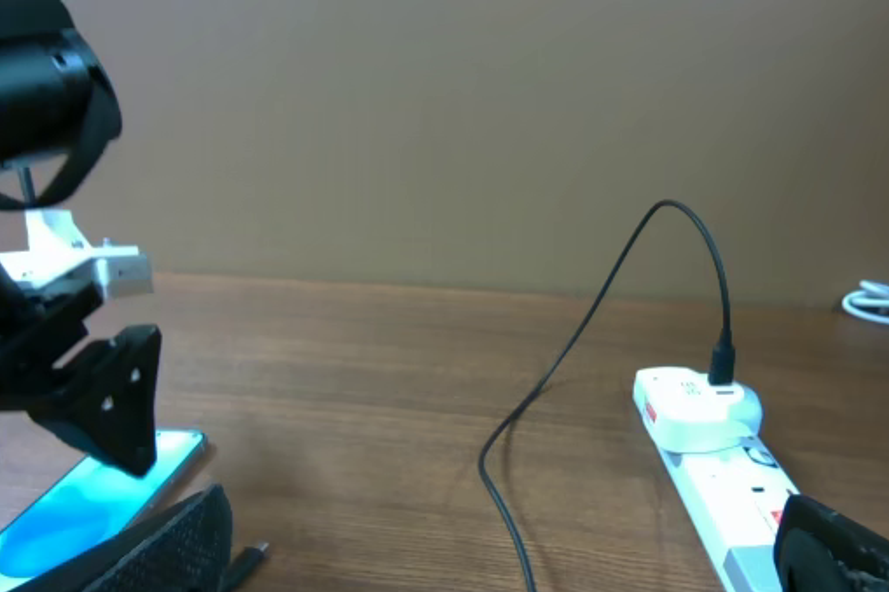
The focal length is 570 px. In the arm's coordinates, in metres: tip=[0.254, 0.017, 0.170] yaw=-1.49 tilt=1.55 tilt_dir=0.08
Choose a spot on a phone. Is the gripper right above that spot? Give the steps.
Phone: pixel (96, 500)
Where the gripper would land: below the picture
Offset right in the picture: about -0.238 m
Offset up in the picture: about 0.181 m
Picture right, in the arm's axes = (cos(yaw), sin(yaw)) = (cos(-1.49), sin(-1.49)) = (0.081, -0.997)
Picture up, in the arm's axes = (-sin(yaw), cos(yaw)) = (0.997, 0.081)
Move = offset right * picture right + offset up * picture up = -0.238 * (0.081, -0.997) + 0.181 * (0.997, 0.081) = (0.161, 0.252) m
Target = tip + move = (0.254, 0.017) + (0.161, 0.252) = (0.415, 0.269) m
Length of the move = sqrt(0.161^2 + 0.252^2) = 0.299 m
Lined up (within 0.02 m)? 0.299 >= 0.02, so no
